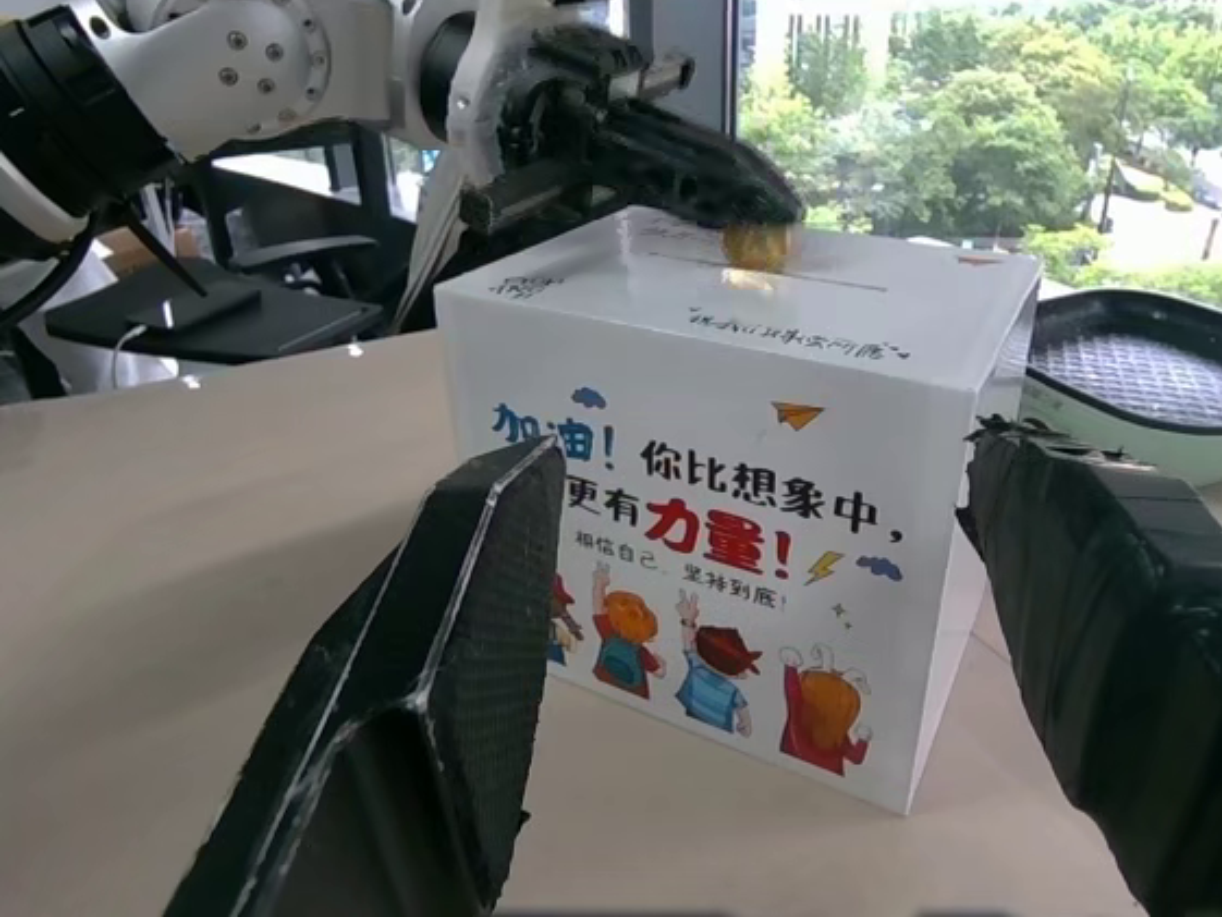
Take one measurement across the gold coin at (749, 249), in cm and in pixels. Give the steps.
Physical span ≈ 2.2 cm
Opposite edges: (724, 249), (791, 249)
Span in pixels = 791 − 724 = 67 px
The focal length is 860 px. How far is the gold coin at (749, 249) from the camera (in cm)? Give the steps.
Depth = focal length × physical span / span in pixels = 860 × 2.2 / 67 = 28.2 cm
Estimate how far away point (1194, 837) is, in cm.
6.4
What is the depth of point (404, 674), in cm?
6.2
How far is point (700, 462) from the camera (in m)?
0.243
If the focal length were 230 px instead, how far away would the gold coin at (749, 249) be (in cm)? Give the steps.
Depth = focal length × physical span / span in pixels = 230 × 2.2 / 67 = 7.6 cm
